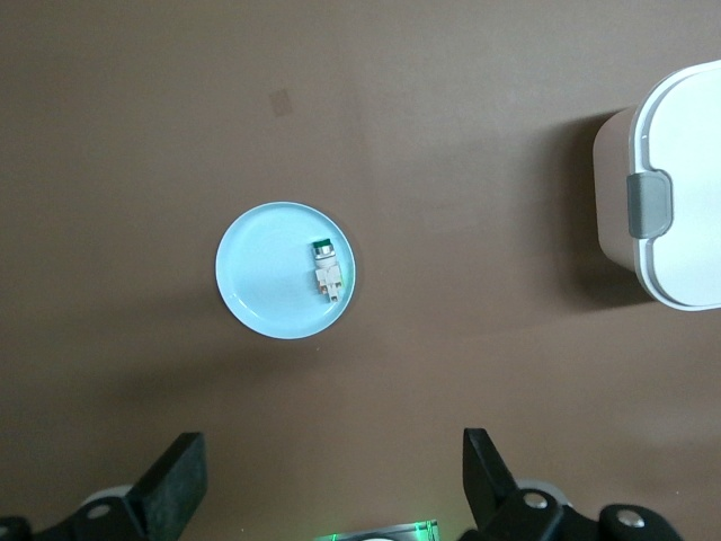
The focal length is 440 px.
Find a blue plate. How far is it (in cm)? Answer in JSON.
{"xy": [264, 259], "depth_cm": 58.5}
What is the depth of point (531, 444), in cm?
64.4
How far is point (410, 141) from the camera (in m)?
0.554
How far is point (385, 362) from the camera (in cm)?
61.8
